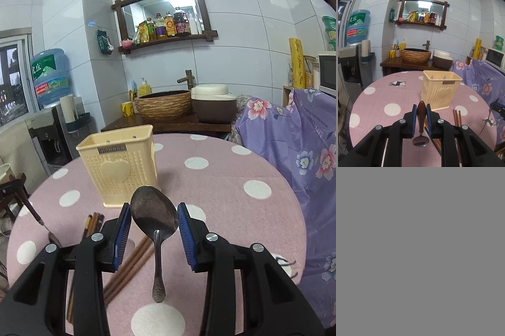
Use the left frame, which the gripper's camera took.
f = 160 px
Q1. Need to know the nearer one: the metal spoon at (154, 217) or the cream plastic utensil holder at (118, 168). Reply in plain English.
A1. The closer one is the metal spoon.

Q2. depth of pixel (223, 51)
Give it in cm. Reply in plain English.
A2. 86.8 cm from the camera.

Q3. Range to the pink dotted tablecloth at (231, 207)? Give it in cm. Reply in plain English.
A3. About 30.0 cm from the camera.

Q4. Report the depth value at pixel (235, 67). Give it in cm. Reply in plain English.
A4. Close to 91.0 cm.

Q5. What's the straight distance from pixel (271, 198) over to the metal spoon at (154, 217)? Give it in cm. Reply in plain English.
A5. Somewhere around 30.6 cm.

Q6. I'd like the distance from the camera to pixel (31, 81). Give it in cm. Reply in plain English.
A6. 73.8 cm, roughly.

